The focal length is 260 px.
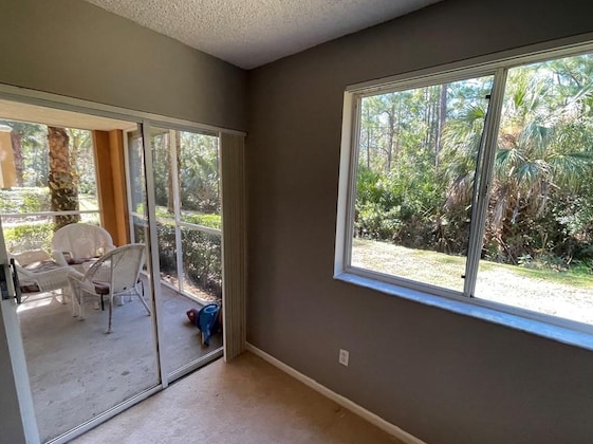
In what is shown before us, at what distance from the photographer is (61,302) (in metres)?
2.21

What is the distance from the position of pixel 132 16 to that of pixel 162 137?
72 cm

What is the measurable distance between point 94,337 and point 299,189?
2.23m

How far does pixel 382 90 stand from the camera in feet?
5.35

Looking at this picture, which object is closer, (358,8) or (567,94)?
(567,94)

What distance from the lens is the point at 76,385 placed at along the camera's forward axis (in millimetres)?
1869

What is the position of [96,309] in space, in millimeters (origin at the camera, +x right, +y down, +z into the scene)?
(-1845, 813, 2430)

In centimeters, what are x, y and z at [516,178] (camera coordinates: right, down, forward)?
(107, -21, 126)

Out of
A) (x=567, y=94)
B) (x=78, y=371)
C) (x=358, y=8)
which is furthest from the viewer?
(x=78, y=371)

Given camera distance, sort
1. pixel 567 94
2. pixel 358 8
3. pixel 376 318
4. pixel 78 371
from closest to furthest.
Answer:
pixel 567 94 < pixel 358 8 < pixel 376 318 < pixel 78 371

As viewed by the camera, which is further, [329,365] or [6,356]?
[329,365]

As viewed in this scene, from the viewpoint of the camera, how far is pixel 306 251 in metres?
1.96

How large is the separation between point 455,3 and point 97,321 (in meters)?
3.47

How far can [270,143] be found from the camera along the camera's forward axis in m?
2.09

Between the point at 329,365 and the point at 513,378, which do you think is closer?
the point at 513,378

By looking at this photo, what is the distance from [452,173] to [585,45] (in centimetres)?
66

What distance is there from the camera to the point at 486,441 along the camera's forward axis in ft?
4.27

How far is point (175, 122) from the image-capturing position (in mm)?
1843

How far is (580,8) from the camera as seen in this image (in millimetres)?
1036

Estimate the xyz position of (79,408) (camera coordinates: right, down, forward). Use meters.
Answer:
(-1.42, 1.23, 1.70)

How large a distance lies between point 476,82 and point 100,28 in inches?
79.0

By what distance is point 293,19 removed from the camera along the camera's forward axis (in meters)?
1.49

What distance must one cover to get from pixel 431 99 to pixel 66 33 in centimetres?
194
